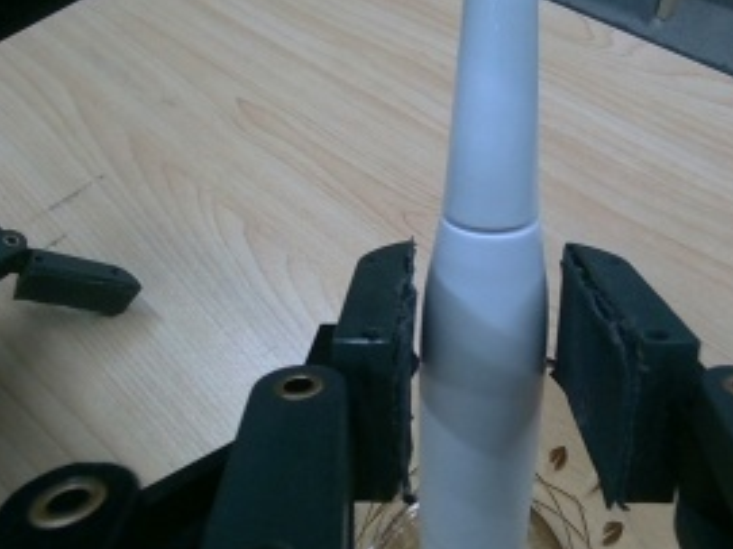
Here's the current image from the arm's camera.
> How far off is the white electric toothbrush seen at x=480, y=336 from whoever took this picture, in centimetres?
8.6 centimeters
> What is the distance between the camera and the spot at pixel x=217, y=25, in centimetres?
36.9 centimeters
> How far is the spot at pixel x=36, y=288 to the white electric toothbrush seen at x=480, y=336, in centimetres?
20.5 centimeters
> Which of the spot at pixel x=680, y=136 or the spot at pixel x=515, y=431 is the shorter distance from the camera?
The spot at pixel x=515, y=431
